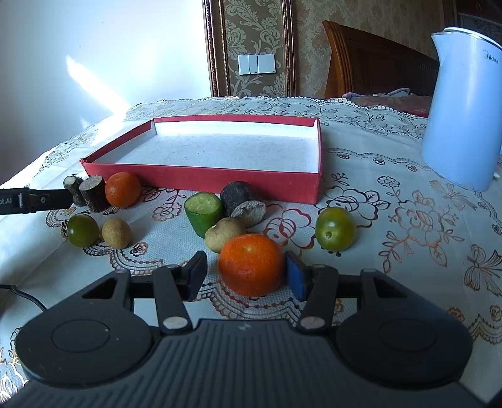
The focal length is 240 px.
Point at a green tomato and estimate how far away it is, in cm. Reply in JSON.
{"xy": [335, 233], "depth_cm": 15.7}
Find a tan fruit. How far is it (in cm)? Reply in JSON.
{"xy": [115, 233], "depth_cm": 17.8}
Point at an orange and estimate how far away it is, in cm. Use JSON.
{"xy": [251, 265], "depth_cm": 13.4}
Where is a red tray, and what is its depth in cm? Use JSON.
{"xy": [200, 180], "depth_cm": 24.0}
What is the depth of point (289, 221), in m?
0.20
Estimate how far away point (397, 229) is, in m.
0.18
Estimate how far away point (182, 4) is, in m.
0.68
